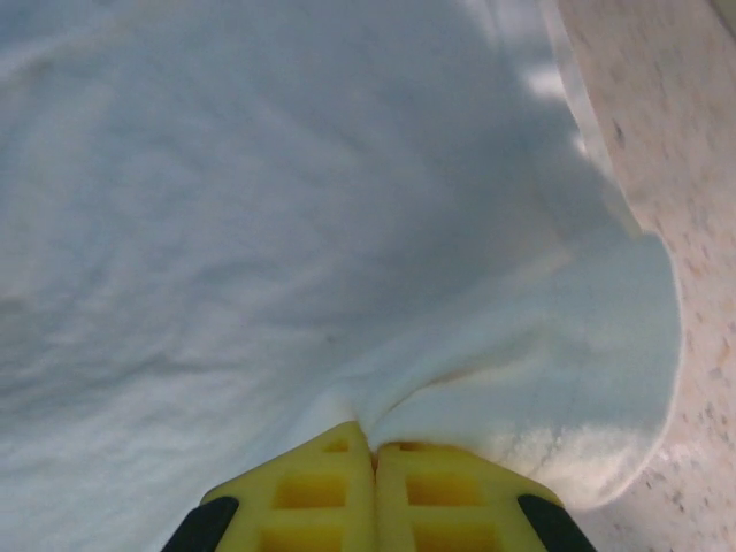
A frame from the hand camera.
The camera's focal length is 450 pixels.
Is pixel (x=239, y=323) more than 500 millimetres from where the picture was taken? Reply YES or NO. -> NO.
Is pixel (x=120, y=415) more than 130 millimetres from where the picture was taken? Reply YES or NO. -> YES.
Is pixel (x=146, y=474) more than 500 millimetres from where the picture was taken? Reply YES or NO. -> NO.
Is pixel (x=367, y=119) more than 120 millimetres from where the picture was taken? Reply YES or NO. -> YES.
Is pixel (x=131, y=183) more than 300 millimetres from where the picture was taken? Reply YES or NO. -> NO.
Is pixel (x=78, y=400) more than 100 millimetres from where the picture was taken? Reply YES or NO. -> YES.
